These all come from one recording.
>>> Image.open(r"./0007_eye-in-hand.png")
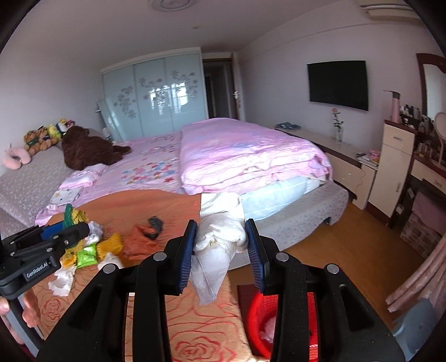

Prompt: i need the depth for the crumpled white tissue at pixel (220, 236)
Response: 0.10 m.

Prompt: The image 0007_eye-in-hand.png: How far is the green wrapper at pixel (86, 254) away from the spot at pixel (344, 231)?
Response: 1.37 m.

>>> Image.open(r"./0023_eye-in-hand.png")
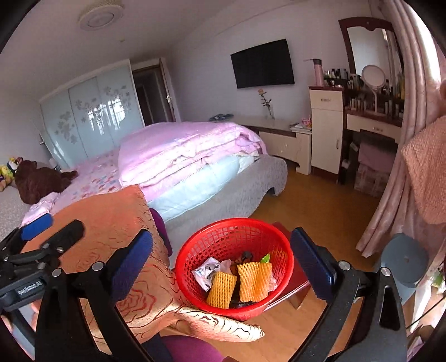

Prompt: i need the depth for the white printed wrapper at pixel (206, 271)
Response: 0.31 m.

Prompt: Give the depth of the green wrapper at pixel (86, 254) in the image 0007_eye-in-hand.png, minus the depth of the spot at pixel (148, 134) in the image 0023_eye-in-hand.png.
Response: -1.22 m.

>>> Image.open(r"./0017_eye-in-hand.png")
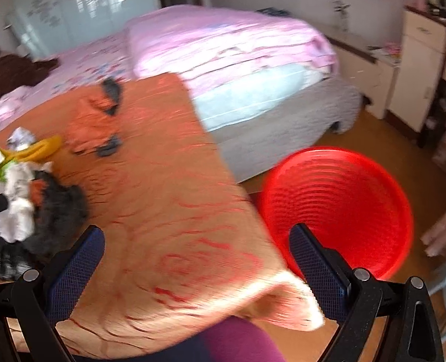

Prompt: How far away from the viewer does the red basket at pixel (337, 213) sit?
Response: 0.37 m.

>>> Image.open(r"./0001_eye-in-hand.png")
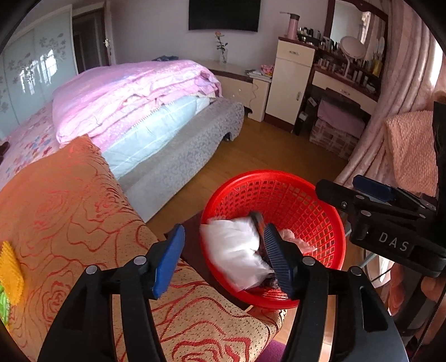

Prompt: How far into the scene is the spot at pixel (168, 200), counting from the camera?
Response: 0.87 m.

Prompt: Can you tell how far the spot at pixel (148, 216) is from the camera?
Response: 0.76 m.

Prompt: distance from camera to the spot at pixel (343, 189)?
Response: 0.11 m.

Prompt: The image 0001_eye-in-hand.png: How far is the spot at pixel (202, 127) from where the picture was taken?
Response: 0.85 m.

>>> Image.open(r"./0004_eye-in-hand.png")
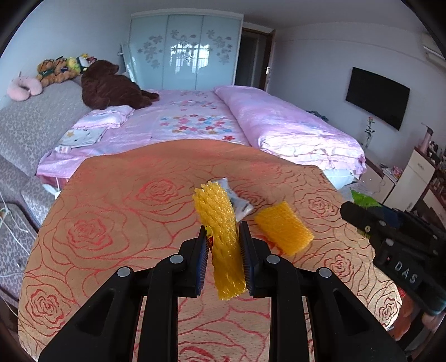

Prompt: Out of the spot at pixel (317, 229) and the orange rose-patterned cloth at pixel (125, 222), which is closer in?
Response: The orange rose-patterned cloth at pixel (125, 222).

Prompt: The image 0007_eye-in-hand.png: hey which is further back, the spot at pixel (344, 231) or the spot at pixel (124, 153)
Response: The spot at pixel (124, 153).

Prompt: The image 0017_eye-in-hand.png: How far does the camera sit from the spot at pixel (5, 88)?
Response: 0.86 m.

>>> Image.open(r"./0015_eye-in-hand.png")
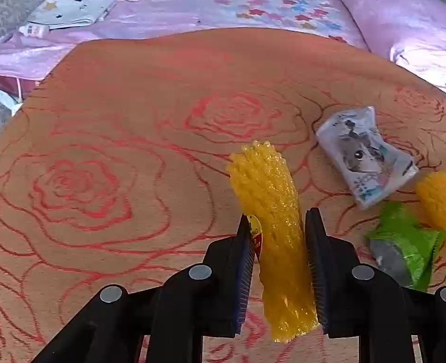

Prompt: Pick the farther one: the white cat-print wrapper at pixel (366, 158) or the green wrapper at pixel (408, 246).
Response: The white cat-print wrapper.

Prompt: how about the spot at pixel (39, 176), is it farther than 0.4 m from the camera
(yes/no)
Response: No.

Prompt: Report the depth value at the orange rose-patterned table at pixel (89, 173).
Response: 0.19 m.

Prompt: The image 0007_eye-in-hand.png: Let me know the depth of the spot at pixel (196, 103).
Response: 3.41 m.

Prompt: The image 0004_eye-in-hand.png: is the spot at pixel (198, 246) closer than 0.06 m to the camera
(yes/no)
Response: No.

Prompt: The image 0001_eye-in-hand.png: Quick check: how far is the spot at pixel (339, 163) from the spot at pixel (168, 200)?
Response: 1.28 m.

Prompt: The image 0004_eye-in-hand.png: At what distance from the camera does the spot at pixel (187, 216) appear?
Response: 0.24 m.

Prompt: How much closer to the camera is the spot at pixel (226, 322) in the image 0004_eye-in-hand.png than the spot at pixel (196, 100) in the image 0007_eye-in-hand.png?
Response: 3.25 m.

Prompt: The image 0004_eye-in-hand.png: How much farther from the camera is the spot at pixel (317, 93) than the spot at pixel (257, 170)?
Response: 1.86 m.

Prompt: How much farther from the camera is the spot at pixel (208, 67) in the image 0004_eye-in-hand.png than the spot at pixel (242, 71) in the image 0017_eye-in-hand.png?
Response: 2.11 m.

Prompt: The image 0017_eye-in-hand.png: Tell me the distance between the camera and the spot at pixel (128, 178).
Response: 0.24 m.

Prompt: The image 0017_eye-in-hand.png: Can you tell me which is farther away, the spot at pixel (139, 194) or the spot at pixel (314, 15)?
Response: The spot at pixel (314, 15).

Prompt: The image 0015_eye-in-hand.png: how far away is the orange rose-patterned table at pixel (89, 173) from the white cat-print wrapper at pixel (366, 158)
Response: 0.19 m.

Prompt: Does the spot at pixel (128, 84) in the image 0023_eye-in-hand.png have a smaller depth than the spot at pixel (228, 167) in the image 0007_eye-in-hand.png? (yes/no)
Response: No.

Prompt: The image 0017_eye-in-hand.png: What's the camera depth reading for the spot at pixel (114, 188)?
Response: 0.23 m.

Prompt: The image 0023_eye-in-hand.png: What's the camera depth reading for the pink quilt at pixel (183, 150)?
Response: 0.87 m.

